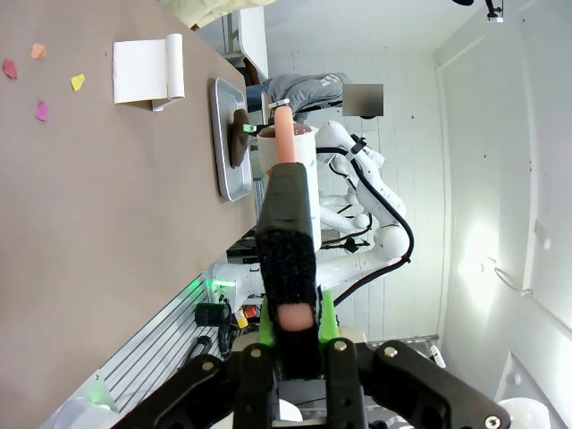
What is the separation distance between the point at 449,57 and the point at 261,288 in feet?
11.354

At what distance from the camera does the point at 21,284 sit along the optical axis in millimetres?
243

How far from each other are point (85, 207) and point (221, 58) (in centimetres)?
74.7

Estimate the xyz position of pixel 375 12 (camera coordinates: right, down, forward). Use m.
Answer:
(0.803, -2.102, 2.533)

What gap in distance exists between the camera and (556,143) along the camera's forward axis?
146.6 centimetres

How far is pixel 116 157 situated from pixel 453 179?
12.660ft

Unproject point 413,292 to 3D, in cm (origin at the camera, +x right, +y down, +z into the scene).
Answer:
(168.0, 85.0, 420.6)

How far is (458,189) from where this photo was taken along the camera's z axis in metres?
3.411

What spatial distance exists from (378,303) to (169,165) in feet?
13.756

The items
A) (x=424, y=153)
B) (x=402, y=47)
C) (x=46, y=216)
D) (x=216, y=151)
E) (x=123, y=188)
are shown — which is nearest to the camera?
(x=46, y=216)

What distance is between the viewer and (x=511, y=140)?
2.044 meters

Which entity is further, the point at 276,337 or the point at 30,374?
the point at 30,374

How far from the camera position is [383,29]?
2892mm

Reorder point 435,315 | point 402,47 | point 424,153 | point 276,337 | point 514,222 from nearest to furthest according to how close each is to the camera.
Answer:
point 276,337
point 514,222
point 402,47
point 424,153
point 435,315

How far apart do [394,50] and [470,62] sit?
1.237m

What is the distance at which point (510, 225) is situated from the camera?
86.58 inches

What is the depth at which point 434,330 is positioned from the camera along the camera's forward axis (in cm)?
421.5

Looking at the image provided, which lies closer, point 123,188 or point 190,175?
point 123,188

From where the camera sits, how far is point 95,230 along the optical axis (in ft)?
1.234

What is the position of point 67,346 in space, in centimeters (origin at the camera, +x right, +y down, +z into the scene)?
(-26.5, 13.6, 30.0)

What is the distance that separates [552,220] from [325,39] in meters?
3.124

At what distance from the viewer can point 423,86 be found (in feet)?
11.872

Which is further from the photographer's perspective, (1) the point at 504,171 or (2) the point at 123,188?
(1) the point at 504,171
